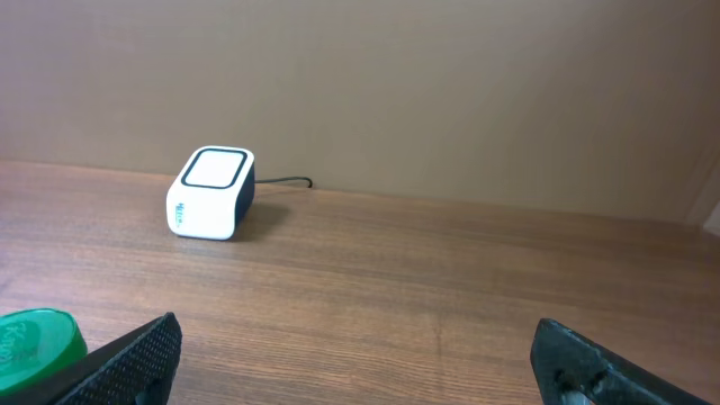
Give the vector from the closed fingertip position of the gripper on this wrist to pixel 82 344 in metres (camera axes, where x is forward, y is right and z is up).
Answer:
(0.123, -0.165, -0.052)

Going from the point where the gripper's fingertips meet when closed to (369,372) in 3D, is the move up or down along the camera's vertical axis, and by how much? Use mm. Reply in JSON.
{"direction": "down", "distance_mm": 109}

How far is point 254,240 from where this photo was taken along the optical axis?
0.482 metres

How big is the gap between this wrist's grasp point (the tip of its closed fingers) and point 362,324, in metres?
0.274

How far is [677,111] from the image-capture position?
0.544 meters

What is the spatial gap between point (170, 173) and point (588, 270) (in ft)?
2.236

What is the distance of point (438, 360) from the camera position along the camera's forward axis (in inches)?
12.66

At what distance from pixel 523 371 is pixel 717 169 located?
537 millimetres

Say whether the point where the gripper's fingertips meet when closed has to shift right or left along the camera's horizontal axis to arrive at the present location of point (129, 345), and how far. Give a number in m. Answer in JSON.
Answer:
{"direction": "left", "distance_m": 0.047}

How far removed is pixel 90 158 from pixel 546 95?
78.5cm

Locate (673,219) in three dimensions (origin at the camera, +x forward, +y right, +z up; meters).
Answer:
(0.618, 0.542, -0.032)

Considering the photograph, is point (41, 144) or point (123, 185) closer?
point (123, 185)

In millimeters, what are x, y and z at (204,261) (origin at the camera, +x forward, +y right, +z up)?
(429, -180, -71)

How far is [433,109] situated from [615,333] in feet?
1.227

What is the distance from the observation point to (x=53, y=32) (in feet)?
1.859

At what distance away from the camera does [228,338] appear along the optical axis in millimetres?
327

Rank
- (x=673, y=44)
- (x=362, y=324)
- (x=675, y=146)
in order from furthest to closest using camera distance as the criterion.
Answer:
(x=675, y=146), (x=673, y=44), (x=362, y=324)

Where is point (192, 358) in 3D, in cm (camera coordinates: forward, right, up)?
(30.4, -13.7, -13.2)

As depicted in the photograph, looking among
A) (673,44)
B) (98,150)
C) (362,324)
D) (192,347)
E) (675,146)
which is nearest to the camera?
(192,347)

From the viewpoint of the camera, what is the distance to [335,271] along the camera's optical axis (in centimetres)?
43.1

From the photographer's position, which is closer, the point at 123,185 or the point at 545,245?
the point at 545,245

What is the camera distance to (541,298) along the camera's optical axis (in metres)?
0.410

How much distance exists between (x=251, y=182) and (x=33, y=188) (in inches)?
14.41

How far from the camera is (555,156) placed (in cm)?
58.9

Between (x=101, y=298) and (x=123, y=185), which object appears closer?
(x=101, y=298)

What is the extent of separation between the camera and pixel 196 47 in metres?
0.560

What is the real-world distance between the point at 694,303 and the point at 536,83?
34.3cm
